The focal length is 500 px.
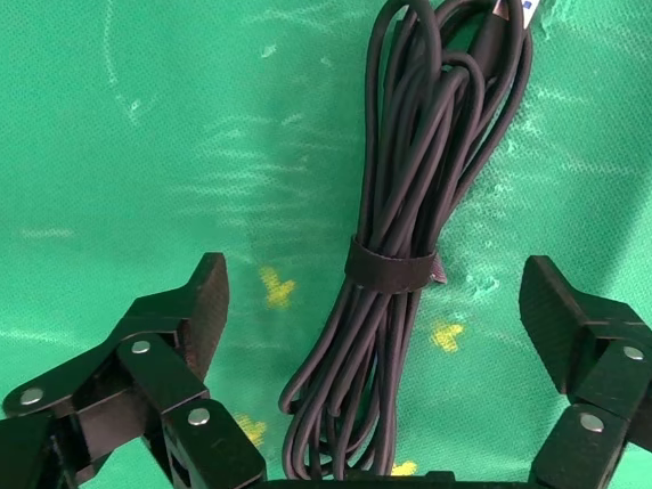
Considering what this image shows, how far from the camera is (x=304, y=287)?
0.575ft

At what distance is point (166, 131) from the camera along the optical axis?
0.17m

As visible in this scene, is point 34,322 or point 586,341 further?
point 34,322

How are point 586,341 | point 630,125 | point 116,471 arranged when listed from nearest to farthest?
point 586,341 → point 630,125 → point 116,471

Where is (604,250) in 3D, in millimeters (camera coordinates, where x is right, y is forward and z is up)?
(95, 164, -2)

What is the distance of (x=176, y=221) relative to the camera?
0.568ft

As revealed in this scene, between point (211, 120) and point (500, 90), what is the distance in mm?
91

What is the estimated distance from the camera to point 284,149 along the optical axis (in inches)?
6.47

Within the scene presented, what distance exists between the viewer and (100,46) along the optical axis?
0.528 ft

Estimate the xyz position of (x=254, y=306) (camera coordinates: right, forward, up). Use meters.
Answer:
(-0.025, 0.179, -0.022)

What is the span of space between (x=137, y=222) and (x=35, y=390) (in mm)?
84

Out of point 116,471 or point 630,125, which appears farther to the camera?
point 116,471

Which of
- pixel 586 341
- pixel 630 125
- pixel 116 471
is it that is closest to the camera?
pixel 586 341

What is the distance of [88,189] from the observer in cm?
17.3

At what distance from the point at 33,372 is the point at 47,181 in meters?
0.07

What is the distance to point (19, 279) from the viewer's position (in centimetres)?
18.3

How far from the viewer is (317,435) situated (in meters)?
0.17

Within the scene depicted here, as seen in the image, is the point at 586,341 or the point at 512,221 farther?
the point at 512,221

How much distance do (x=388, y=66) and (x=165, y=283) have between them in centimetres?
10.6

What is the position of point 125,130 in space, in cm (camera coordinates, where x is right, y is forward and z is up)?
(-6.6, 16.7, 3.8)

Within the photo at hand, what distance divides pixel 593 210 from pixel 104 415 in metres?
0.15

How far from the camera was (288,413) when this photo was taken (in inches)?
6.83

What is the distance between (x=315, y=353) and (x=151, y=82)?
4.03 inches
